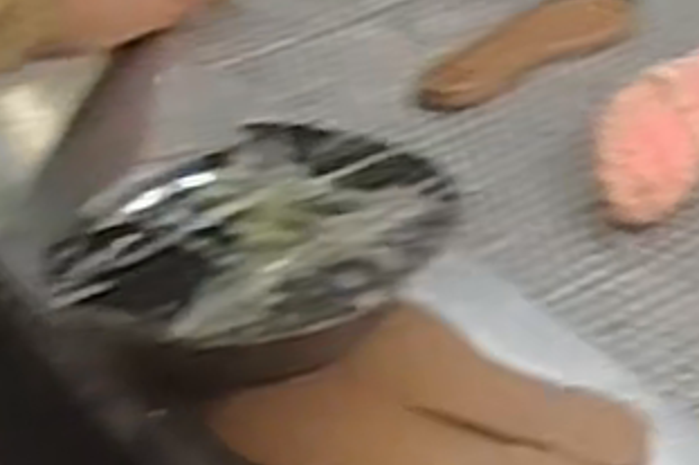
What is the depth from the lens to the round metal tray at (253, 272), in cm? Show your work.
Opposite edges: (63, 323), (428, 156)
True span parallel to the image plane ≈ 23.3 cm
Span in pixels = √((428 − 63)² + (323 − 156)²) = 401 px
Focal length ≈ 1570 px
Distance = focal length × true span ÷ span in pixels = 1570 × 23.3 ÷ 401 = 91.2 cm
